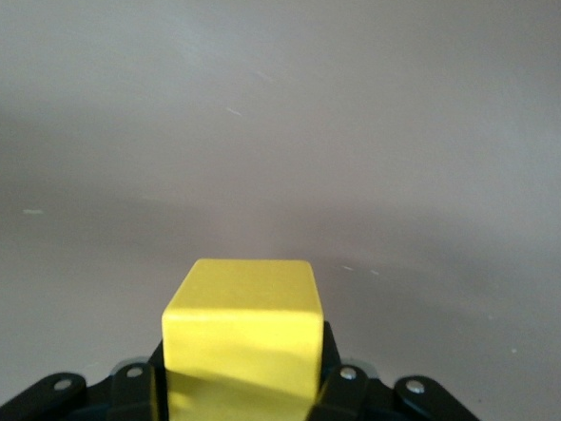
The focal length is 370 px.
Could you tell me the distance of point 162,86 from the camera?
27.3 cm

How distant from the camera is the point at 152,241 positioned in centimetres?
29.9

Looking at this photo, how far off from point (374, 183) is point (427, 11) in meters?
0.122

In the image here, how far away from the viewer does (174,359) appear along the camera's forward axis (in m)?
0.115

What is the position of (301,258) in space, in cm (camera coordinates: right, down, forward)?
(1.7, 3.8, 29.2)

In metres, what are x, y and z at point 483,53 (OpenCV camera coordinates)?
(0.139, -0.108, 0.251)

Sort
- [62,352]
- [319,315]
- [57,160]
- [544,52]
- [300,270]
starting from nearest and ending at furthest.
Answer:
1. [319,315]
2. [300,270]
3. [544,52]
4. [57,160]
5. [62,352]

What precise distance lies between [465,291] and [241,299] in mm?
231

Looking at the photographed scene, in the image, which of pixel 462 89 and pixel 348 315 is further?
pixel 348 315

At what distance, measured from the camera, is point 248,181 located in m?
0.282

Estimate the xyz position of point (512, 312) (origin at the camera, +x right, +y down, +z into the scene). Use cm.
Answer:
(18.2, 8.0, 28.8)

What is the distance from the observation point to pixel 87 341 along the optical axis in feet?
1.067

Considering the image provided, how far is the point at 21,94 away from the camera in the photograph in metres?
0.282

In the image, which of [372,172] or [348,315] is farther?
[348,315]

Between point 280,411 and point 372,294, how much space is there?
0.190m

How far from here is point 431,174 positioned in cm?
27.0

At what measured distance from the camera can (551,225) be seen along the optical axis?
0.271 metres

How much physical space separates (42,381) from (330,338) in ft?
0.309

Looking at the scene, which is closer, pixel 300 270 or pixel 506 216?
pixel 300 270

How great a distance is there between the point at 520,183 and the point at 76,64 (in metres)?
0.342

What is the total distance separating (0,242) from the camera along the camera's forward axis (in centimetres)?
31.1

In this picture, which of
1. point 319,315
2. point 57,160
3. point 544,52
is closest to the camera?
point 319,315

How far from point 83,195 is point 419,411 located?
287 mm
